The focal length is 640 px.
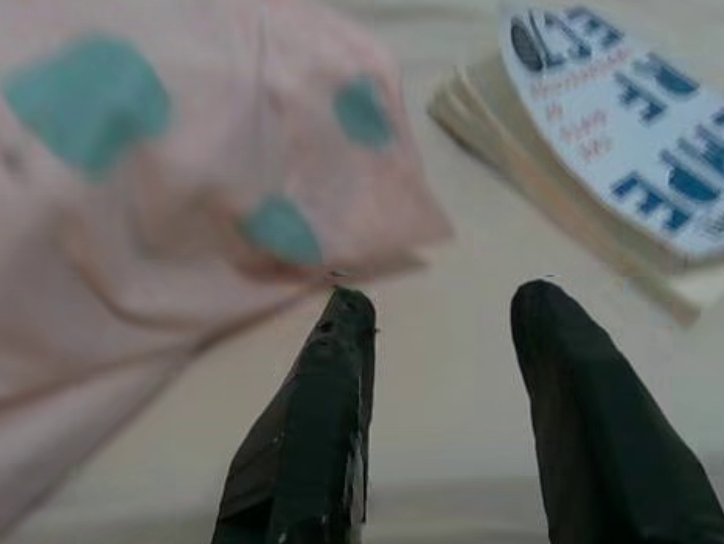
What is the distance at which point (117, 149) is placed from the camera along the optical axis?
0.227 meters

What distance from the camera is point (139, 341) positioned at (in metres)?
0.275

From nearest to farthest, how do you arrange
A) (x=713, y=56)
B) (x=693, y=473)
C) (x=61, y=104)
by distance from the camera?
1. (x=693, y=473)
2. (x=61, y=104)
3. (x=713, y=56)

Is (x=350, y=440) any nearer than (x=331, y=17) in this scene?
Yes

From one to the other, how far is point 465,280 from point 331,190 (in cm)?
9.5

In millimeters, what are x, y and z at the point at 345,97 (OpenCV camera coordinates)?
(-7, -74, 266)

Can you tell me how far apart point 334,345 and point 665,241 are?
10.52 inches

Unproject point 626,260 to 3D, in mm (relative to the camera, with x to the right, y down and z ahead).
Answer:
(138, -6, 325)

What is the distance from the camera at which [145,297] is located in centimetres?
26.4

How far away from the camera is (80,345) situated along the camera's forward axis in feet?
0.857

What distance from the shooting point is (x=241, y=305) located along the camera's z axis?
296 millimetres

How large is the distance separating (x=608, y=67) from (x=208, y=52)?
0.258 meters

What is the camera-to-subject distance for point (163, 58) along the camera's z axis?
0.766ft

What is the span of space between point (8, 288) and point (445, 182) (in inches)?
8.96

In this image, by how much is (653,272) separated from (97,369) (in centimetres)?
26.6

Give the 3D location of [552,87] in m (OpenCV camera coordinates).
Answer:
(0.109, -0.105, 0.356)

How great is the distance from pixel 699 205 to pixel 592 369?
11.42 inches

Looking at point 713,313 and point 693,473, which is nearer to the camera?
point 693,473

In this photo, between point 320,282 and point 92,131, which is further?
point 320,282

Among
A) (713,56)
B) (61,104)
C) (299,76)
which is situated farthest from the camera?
(713,56)

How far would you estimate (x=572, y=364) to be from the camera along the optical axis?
0.259ft

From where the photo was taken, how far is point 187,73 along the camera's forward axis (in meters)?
0.235

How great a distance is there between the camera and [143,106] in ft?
0.751
